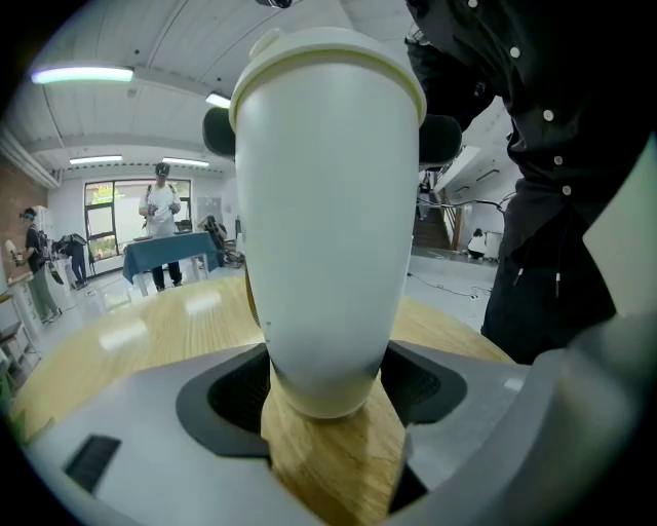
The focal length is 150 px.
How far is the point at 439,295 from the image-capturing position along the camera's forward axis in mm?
1886

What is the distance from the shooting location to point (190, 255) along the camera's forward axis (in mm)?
1248

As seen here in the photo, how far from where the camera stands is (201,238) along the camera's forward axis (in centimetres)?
133.8
